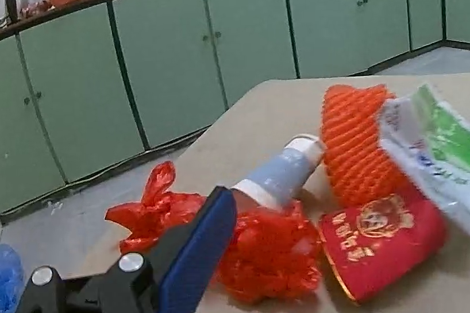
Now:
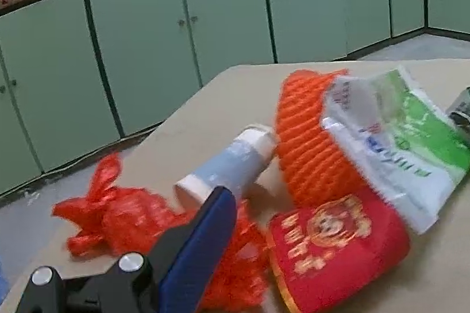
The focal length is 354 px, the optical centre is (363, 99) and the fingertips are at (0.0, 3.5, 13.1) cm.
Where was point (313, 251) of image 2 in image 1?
[362, 243]
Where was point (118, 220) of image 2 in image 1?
[177, 221]
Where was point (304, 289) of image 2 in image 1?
[355, 275]
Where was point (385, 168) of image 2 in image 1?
[436, 181]
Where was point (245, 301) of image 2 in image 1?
[303, 288]
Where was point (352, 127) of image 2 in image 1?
[404, 146]
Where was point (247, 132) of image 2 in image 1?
[297, 141]
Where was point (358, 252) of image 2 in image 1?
[403, 242]
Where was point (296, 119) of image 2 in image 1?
[340, 129]
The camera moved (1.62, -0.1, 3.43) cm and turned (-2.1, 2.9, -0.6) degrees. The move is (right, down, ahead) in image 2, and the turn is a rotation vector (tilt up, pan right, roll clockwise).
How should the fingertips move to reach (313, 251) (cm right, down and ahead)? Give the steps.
Same point in image 1: (362, 243)
Lens distortion: too large to triangulate
Depth by eye ≈ 19.0 cm
Right of the camera ≈ -2.9 cm
Down from the camera ≈ 8.8 cm
Offset = (right, down, depth) - fingertips = (-2.9, 8.8, 19.0) - (0.0, 3.5, 13.1) = (-2.9, 5.3, 5.9) cm
If I closed now, would that point be between the fingertips? no
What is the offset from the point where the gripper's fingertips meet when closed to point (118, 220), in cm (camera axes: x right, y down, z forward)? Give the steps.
Same point in image 1: (177, 221)
Lens distortion: too large to triangulate
Depth by eye ≈ 17.0 cm
Right of the camera ≈ -15.1 cm
Down from the camera ≈ 7.5 cm
Offset = (right, down, depth) - fingertips = (-15.1, 7.5, 17.0) - (0.0, 3.5, 13.1) = (-15.1, 4.0, 3.9) cm
If I closed now, would that point be between the fingertips? no
